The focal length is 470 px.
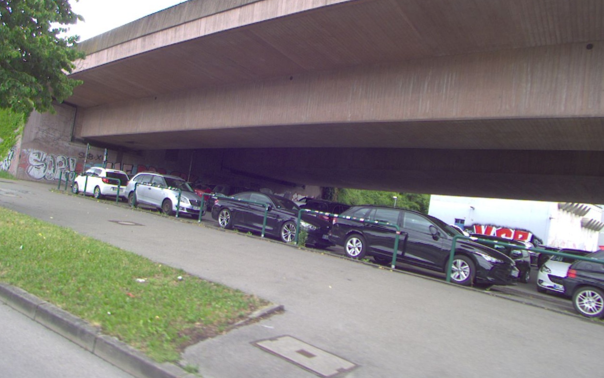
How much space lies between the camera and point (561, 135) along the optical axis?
15174 millimetres

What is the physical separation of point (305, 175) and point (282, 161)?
11.8 ft

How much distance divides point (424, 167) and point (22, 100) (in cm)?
2140

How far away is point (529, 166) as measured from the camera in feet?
78.7

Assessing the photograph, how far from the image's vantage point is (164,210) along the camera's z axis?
17.6 meters

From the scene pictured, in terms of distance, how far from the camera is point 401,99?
16107mm

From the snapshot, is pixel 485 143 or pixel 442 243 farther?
pixel 485 143

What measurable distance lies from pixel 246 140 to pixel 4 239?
16.9 m

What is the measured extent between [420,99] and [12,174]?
26312mm

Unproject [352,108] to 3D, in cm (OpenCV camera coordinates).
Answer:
(178, -278, 1717)

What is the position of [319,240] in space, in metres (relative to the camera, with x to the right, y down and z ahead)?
(0.47, 1.42, 13.67)

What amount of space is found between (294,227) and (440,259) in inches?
171

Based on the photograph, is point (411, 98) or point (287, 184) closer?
point (411, 98)

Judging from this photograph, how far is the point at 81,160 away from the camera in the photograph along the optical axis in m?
31.9

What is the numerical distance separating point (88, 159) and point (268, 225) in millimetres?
23041

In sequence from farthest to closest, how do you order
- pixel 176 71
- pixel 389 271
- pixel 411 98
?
pixel 176 71 → pixel 411 98 → pixel 389 271

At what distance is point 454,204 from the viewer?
51.6 metres

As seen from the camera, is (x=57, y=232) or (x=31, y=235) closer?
(x=31, y=235)

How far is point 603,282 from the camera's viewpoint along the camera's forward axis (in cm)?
902

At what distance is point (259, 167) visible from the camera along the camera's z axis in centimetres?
3741

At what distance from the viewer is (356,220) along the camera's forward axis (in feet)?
39.2

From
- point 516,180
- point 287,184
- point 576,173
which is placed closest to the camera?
point 576,173

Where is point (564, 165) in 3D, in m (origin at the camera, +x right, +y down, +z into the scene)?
(12.32, -1.06, 23.20)
